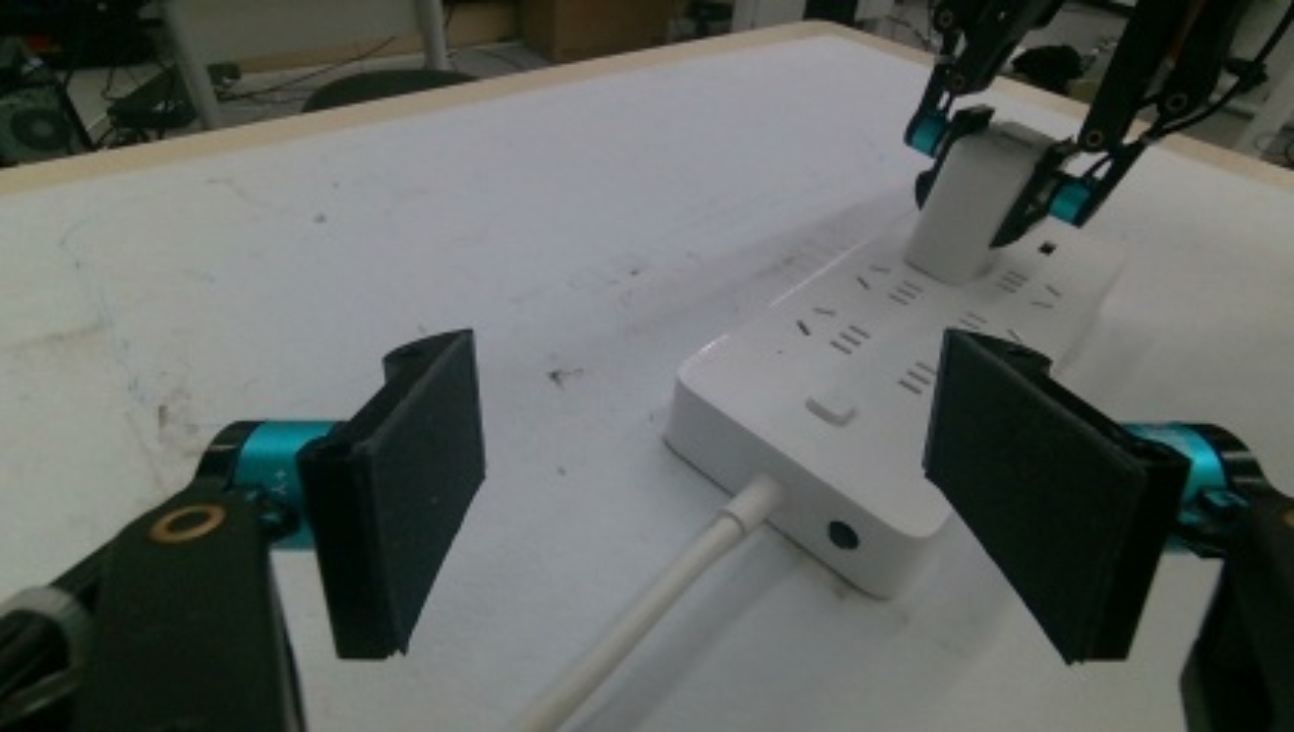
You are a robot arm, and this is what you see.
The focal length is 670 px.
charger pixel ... [968, 208]
